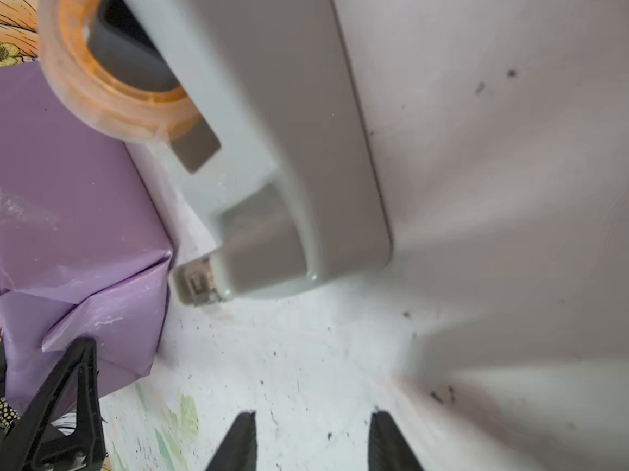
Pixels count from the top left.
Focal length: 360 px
[request] how much to move the arm left or right and up or down so it lines up with the small grey plastic tape dispenser seen at (280, 104)
[reply] left: 0.2 inches; up: 2.9 inches
[request] Robot, how far forward along the gripper's pointing direction is the small grey plastic tape dispenser seen at (280, 104) from your fingertips?
[reply] 0.9 inches
